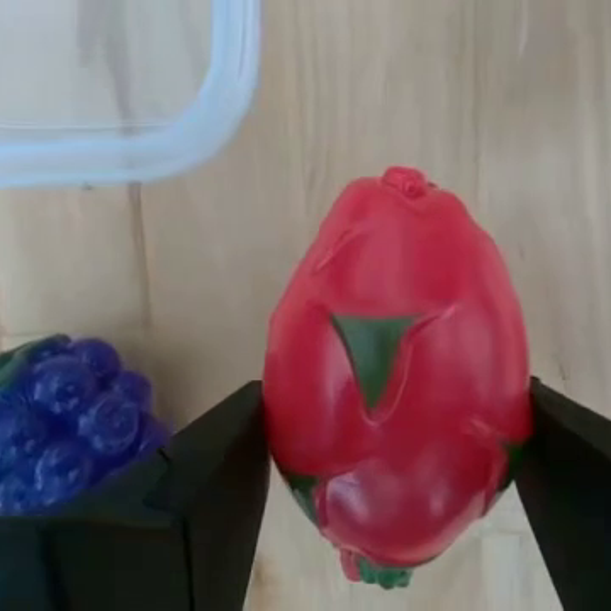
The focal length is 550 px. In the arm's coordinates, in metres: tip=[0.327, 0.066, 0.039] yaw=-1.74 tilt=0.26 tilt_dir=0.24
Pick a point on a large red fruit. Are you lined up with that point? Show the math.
Large red fruit: pixel (397, 416)
Going straight down, the gripper lands at: (390, 399)
Error right in the picture ≈ 0.001 m
Error up in the picture ≈ 0.004 m
Picture right, in the arm's axes = (cos(yaw), sin(yaw)) = (cos(-1.74), sin(-1.74)) = (-0.168, -0.986)
Picture up, in the arm's axes = (-sin(yaw), cos(yaw)) = (0.986, -0.168)
Move = error right × picture right + error up × picture up = 0.001 × (-0.168, -0.986) + 0.004 × (0.986, -0.168) = (0.004, -0.002) m
New position = tip + move = (0.327, 0.066) + (0.004, -0.002) = (0.331, 0.064) m
Length of the move = √(0.004² + (-0.002)²) = 0.004 m
Lined up (within 0.02 m)? 0.004 < 0.02, so yes
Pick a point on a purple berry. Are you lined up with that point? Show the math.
Purple berry: pixel (92, 350)
Going straight down, the gripper lands at: (390, 399)
Error right in the picture ≈ -0.075 m
Error up in the picture ≈ 0.003 m
Picture right, in the arm's axes = (cos(yaw), sin(yaw)) = (cos(-1.74), sin(-1.74)) = (-0.168, -0.986)
Picture up, in the arm's axes = (-sin(yaw), cos(yaw)) = (0.986, -0.168)
Move = error right × picture right + error up × picture up = -0.075 × (-0.168, -0.986) + 0.003 × (0.986, -0.168) = (0.016, 0.073) m
New position = tip + move = (0.327, 0.066) + (0.016, 0.073) = (0.343, 0.139) m
Length of the move = √(0.016² + 0.073²) = 0.075 m
Lined up (within 0.02 m)? 0.075 ≥ 0.02, so no
